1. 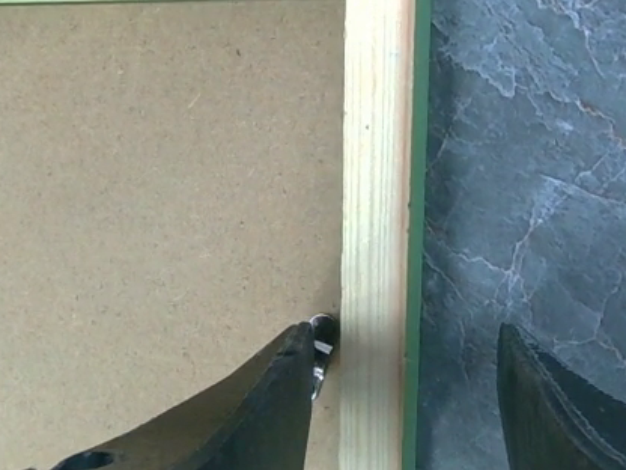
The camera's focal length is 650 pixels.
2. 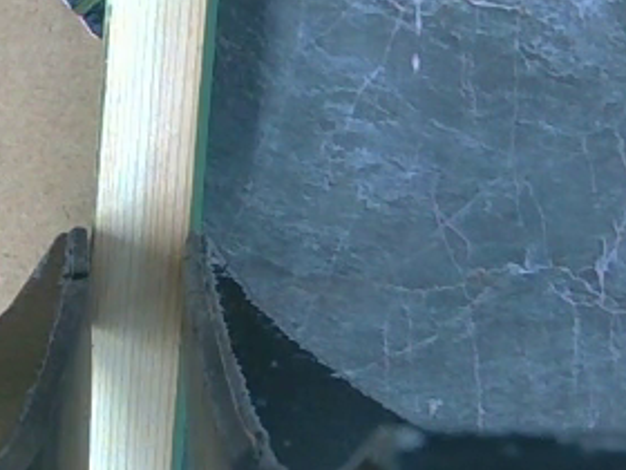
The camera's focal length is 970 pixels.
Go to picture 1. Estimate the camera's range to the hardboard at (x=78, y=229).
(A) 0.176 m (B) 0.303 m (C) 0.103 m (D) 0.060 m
(A) 0.176 m
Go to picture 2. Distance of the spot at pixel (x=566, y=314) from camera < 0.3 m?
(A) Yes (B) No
(A) Yes
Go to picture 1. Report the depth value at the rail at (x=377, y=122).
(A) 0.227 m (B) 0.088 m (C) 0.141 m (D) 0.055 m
(C) 0.141 m
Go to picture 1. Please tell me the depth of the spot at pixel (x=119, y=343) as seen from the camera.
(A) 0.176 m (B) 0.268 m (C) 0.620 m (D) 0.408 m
(A) 0.176 m
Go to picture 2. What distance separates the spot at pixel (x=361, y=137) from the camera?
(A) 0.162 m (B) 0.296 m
(A) 0.162 m
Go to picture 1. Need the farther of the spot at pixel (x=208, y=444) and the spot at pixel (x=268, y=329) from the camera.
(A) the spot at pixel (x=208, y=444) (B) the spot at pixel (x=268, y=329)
(B) the spot at pixel (x=268, y=329)
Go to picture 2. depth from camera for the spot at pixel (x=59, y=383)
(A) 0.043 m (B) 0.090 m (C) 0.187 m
(B) 0.090 m
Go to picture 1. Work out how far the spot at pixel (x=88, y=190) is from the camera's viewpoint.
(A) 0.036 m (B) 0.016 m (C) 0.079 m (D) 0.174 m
(D) 0.174 m
